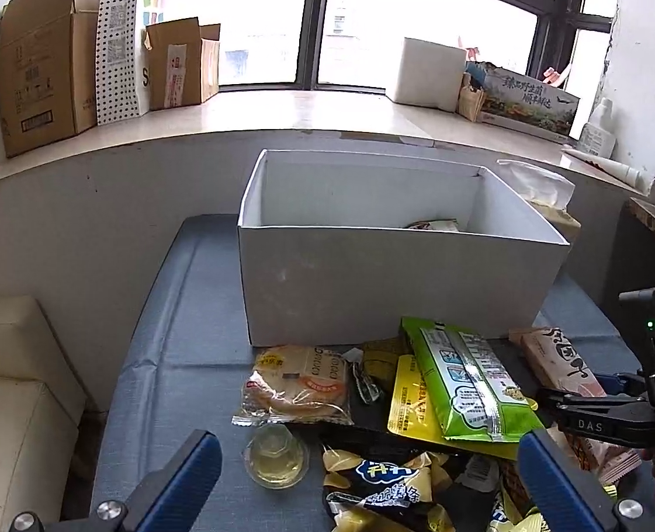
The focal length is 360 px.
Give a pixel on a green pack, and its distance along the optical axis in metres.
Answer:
(467,385), 0.216 metres

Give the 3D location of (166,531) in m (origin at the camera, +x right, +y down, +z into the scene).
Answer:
(-0.043, 0.062, 0.064)

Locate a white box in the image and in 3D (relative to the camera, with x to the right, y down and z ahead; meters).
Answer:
(378, 250), at (0.038, -0.012, 0.268)

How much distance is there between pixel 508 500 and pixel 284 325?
223 mm

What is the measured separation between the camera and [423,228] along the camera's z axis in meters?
0.458

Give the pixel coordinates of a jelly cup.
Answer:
(277, 456)

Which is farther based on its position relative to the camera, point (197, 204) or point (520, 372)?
point (197, 204)

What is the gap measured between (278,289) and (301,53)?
0.873 metres

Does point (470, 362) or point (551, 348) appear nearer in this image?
point (470, 362)

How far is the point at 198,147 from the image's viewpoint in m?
0.483

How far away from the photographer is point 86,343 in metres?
0.653

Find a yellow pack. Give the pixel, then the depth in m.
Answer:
(413, 402), 0.222 m

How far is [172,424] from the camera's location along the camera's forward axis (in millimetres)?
243

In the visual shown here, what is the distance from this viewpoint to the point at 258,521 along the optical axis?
187mm

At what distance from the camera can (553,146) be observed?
72.8 centimetres

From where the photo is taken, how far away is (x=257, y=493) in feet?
0.667

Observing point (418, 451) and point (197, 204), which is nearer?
point (418, 451)

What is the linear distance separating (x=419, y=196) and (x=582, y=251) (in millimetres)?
463

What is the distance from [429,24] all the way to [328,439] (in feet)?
3.653

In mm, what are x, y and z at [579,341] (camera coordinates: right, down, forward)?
(294, 79, 339)

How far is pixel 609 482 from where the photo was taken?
167 millimetres

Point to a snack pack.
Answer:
(433,225)

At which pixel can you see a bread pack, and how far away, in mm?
(296, 385), 250 mm
